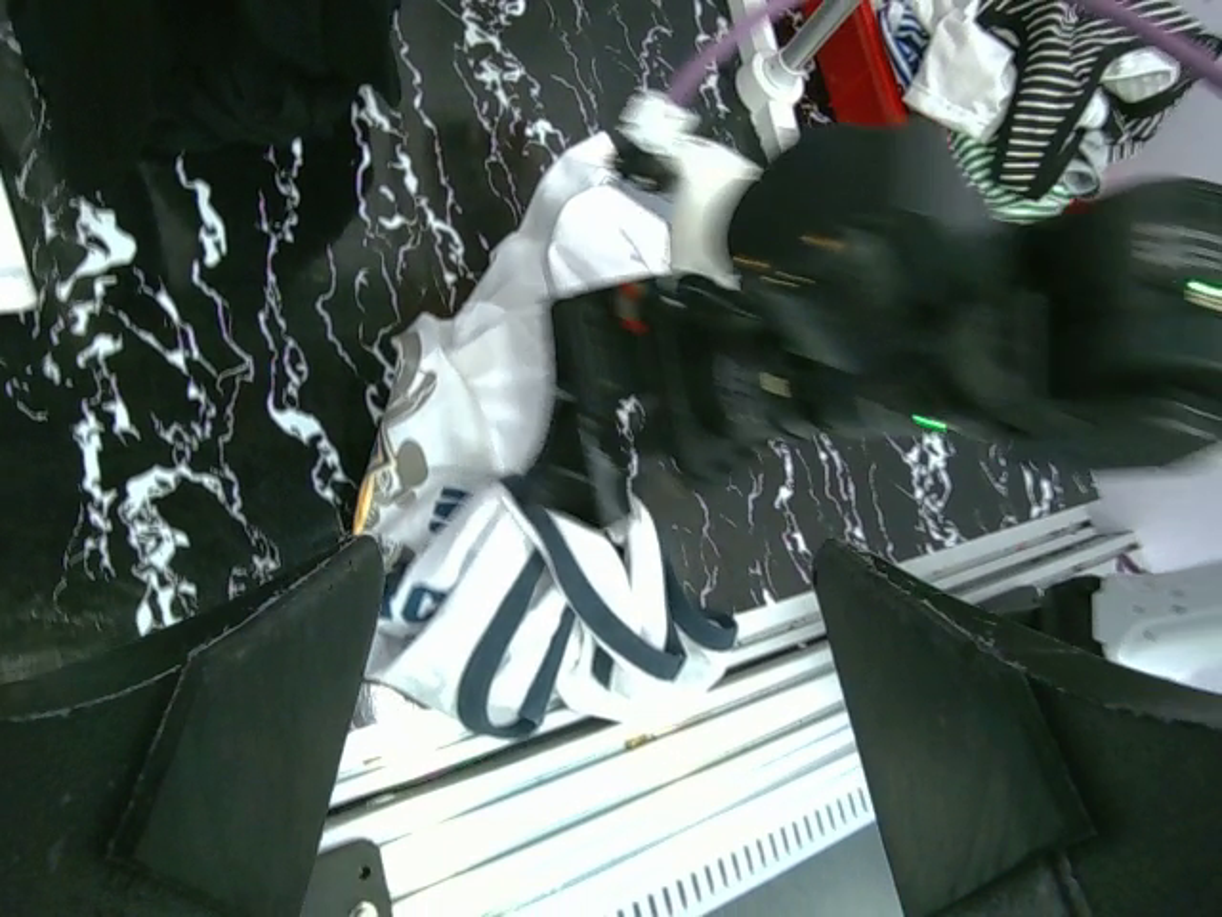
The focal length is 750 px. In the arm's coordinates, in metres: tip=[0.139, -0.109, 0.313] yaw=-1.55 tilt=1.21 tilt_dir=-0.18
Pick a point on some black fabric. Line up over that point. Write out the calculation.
Black fabric: pixel (142, 77)
Spot straight below the gripper: (348, 639)
Gap right in the picture: about -0.127 m
Gap up in the picture: about 0.219 m
Picture right, in the arm's axes = (cos(yaw), sin(yaw)) = (cos(-1.55), sin(-1.55)) = (0.021, -1.000)
Picture up, in the arm's axes = (-sin(yaw), cos(yaw)) = (1.000, 0.021)
Move = gap right * picture right + gap up * picture up = -0.127 * (0.021, -1.000) + 0.219 * (1.000, 0.021) = (0.216, 0.132) m
Target = tip + move = (0.139, -0.109) + (0.216, 0.132) = (0.355, 0.023) m
Distance to move = sqrt(0.216^2 + 0.132^2) = 0.253 m
Lined up already (within 0.02 m)? 0.253 >= 0.02, so no
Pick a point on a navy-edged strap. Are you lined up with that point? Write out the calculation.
Navy-edged strap: pixel (482, 667)
Spot straight below the gripper: (348, 639)
Gap right in the picture: about 0.058 m
Gap up in the picture: about -0.015 m
Picture right, in the arm's axes = (cos(yaw), sin(yaw)) = (cos(-1.55), sin(-1.55)) = (0.021, -1.000)
Picture up, in the arm's axes = (-sin(yaw), cos(yaw)) = (1.000, 0.021)
Move = gap right * picture right + gap up * picture up = 0.058 * (0.021, -1.000) + (-0.015) * (1.000, 0.021) = (-0.014, -0.058) m
Target = tip + move = (0.139, -0.109) + (-0.014, -0.058) = (0.125, -0.167) m
Distance to move = sqrt((-0.014)^2 + (-0.058)^2) = 0.060 m
Lined up (within 0.02 m)? 0.060 >= 0.02, so no
